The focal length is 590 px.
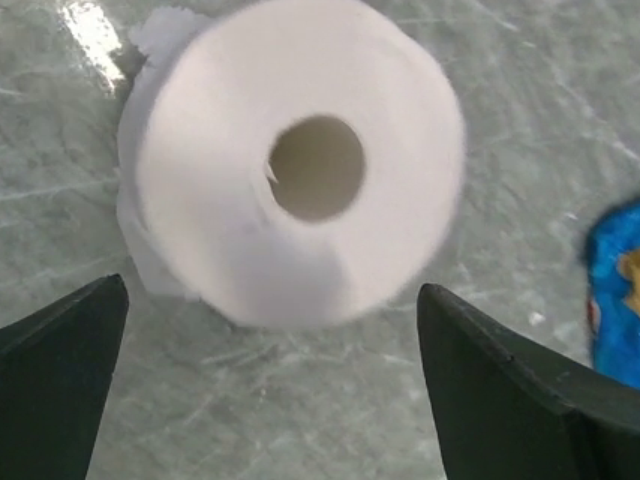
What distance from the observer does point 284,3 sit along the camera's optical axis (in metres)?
0.174

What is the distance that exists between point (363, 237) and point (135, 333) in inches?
5.44

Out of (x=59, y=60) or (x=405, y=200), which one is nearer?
(x=405, y=200)

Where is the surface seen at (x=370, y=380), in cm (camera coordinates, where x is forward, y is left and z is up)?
(33.9, -2.9, -8.0)

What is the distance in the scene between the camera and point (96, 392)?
0.128 metres

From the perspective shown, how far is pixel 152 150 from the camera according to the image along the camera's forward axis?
0.555 ft

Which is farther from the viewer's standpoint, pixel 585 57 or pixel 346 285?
pixel 585 57

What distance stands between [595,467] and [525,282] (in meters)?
0.318

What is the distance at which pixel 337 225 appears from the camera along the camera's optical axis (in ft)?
0.644

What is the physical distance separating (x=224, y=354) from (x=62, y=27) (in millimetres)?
171

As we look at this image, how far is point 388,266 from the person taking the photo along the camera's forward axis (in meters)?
0.207

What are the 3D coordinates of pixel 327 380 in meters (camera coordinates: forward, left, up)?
(0.328, -0.004, -0.077)

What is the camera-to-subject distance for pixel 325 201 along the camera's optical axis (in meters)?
0.198

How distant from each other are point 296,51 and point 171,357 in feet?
0.570

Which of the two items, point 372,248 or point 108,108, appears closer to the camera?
point 372,248

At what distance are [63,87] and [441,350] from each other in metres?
0.201

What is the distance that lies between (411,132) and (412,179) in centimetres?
1.6

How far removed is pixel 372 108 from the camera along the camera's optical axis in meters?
0.192

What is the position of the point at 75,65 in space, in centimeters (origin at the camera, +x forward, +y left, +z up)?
(24.4, 10.5, 7.5)

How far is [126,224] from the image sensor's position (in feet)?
0.877

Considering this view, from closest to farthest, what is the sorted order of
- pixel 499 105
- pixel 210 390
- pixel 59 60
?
pixel 59 60
pixel 210 390
pixel 499 105

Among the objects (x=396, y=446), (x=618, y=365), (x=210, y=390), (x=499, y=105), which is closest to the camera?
(x=210, y=390)

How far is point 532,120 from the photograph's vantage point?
34.4cm
